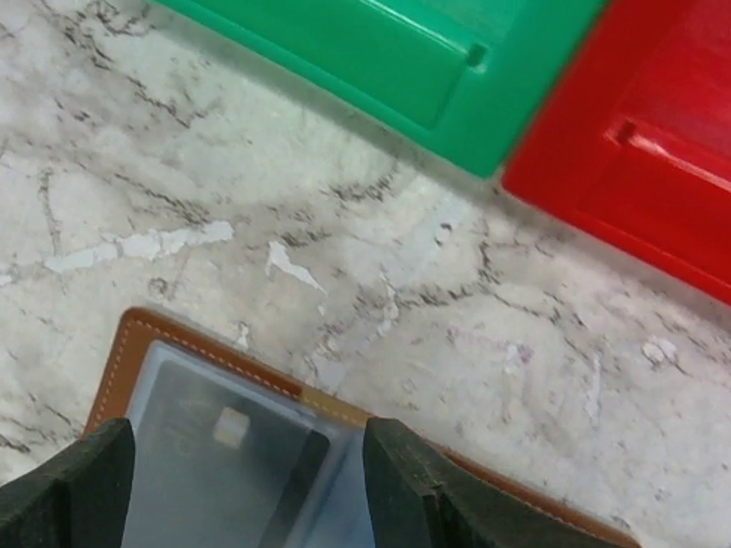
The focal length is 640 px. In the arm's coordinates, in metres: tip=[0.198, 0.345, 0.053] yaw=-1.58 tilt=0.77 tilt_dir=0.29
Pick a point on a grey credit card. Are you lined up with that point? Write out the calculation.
Grey credit card: at (229, 458)
Spot straight below the gripper: (287, 400)
Error right in the image ≈ -0.017 m
Error up in the image ≈ -0.018 m
Image right, in the arm's axes = (cos(yaw), sin(yaw)) = (cos(-1.58), sin(-1.58)) = (-0.009, -1.000)
Image up, in the arm's axes = (-sin(yaw), cos(yaw)) = (1.000, -0.009)
Move = error right × image right + error up × image up = -0.017 × (-0.009, -1.000) + (-0.018) × (1.000, -0.009) = (-0.018, 0.017) m
Goal = tip + move = (0.198, 0.345) + (-0.018, 0.017) = (0.180, 0.362) m
Length of the move = √((-0.018)² + 0.017²) = 0.025 m
Lined up (within 0.02 m)? 0.025 ≥ 0.02, so no
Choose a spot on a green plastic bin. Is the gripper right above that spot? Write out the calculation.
Green plastic bin: at (442, 59)
Spot straight below the gripper: (287, 400)
Error right in the image ≈ 0.042 m
Error up in the image ≈ 0.076 m
Image right, in the arm's axes = (cos(yaw), sin(yaw)) = (cos(-1.58), sin(-1.58)) = (-0.009, -1.000)
Image up, in the arm's axes = (-sin(yaw), cos(yaw)) = (1.000, -0.009)
Move = error right × image right + error up × image up = 0.042 × (-0.009, -1.000) + 0.076 × (1.000, -0.009) = (0.076, -0.043) m
Goal = tip + move = (0.198, 0.345) + (0.076, -0.043) = (0.274, 0.302) m
Length of the move = √(0.076² + (-0.043)²) = 0.087 m
Lined up (within 0.02 m)? 0.087 ≥ 0.02, so no
